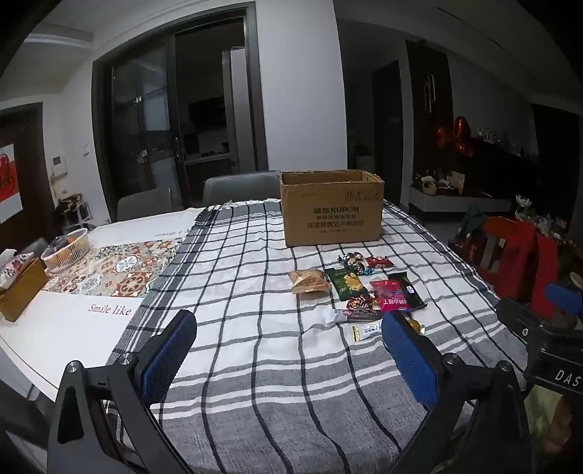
Let me know the depth of the spot at column 388, row 340. Approximately 0.10 meters
Compute the depth of the spot at column 285, row 278 in camera coordinates. Approximately 0.43 meters
The spot at column 373, row 81: more than 1.4 meters from the lens or not? Yes or no? Yes
distance camera the spot at column 399, row 86 Approximately 2.10 meters
Tell me the distance between the camera and the spot at column 472, row 205. Approximately 0.53 meters
Are the camera and the spot at column 349, row 81 more than 2 meters apart? Yes or no? Yes
